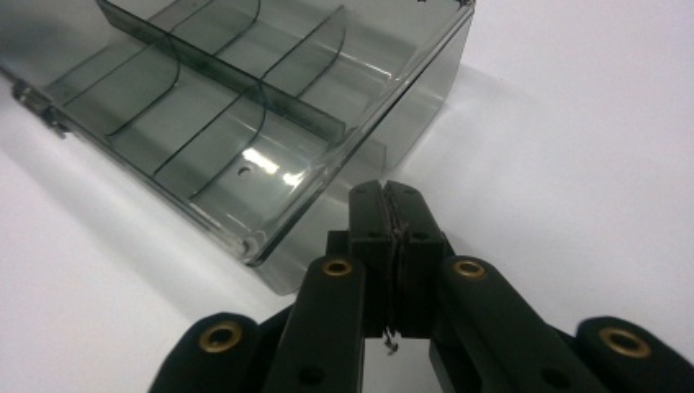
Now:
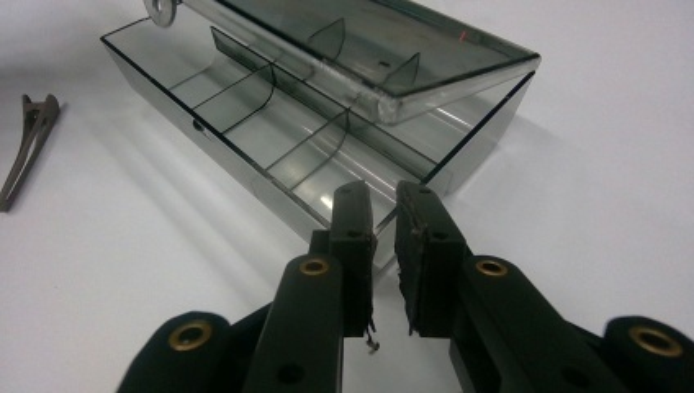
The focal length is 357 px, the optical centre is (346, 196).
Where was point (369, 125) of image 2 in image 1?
[292, 100]
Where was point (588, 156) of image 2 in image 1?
[547, 105]
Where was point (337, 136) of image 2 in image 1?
[258, 115]
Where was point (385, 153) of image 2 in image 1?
[312, 129]
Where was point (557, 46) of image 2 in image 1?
out of view
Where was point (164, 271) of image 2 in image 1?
[57, 304]
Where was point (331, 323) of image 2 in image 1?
on the gripper
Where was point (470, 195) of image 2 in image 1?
[416, 167]
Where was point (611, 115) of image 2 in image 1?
[570, 55]
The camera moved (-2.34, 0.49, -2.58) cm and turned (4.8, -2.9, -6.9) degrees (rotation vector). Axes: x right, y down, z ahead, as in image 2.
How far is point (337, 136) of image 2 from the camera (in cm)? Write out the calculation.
Same point in image 1: (258, 115)
Lens distortion: small
With the camera's turn undone = (258, 115) rotated by (-4.8, 2.9, 6.9) degrees = (286, 138)
Disparity in x = 286 - 337 = -51 px
Pixels from centre = 286 - 346 = -60 px
Depth = (focal length × move right - pixels from centre × move ahead) / disparity = (357 × (-2.34) - (-60) × (-2.58)) / (-51) = (-835.38 - 154.8) / (-51) = -990.18 / (-51) = 19.4 cm
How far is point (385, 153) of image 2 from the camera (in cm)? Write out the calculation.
Same point in image 1: (312, 129)
Lens distortion: small
With the camera's turn undone = (312, 129) rotated by (-4.8, 2.9, 6.9) degrees = (337, 157)
Disparity in x = 337 - 385 = -48 px
Pixels from centre = 337 - 346 = -9 px
Depth = (focal length × move right - pixels from centre × move ahead) / disparity = (357 × (-2.34) - (-9) × (-2.58)) / (-48) = (-835.38 - 23.22) / (-48) = -858.6 / (-48) = 17.9 cm
